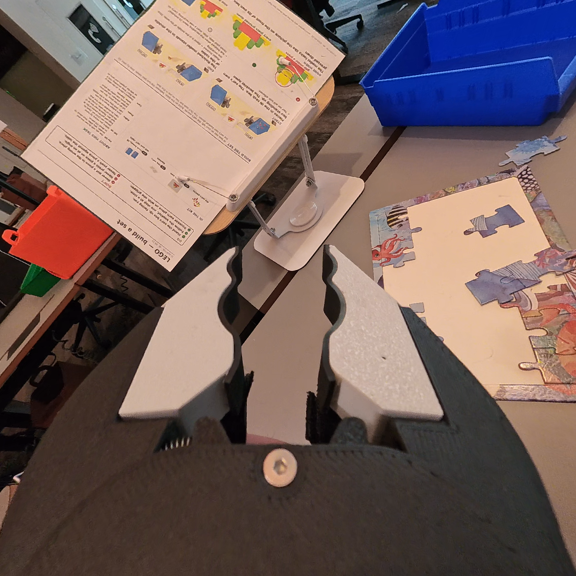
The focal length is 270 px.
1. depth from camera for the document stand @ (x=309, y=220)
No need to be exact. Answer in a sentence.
It's about 54 cm away.
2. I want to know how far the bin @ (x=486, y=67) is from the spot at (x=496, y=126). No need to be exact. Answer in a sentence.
They're about 10 cm apart.
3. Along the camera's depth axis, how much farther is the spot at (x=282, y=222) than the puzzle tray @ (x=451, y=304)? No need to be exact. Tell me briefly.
23 cm behind.
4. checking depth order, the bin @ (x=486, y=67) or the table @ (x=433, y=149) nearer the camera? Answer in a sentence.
The bin is closer.
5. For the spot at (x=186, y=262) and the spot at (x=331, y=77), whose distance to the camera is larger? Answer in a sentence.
The spot at (x=186, y=262), it's more distant.
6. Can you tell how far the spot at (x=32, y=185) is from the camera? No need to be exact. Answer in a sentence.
It's about 292 cm away.
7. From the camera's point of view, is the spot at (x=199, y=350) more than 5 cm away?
yes
